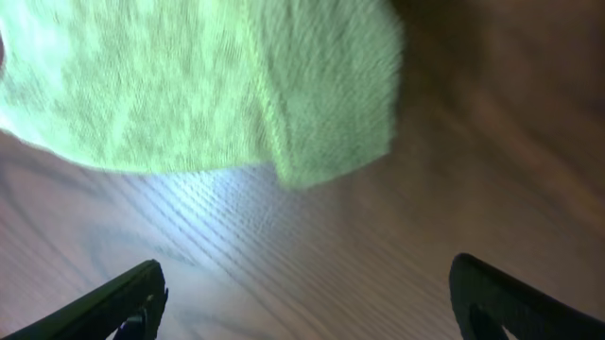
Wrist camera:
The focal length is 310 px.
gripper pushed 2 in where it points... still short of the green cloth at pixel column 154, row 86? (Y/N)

Y

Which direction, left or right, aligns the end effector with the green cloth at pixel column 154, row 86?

Confirmed: left.

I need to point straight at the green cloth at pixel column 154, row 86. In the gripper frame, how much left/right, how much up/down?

It's 3.3 in to the left and 1.6 in up in the gripper's frame.

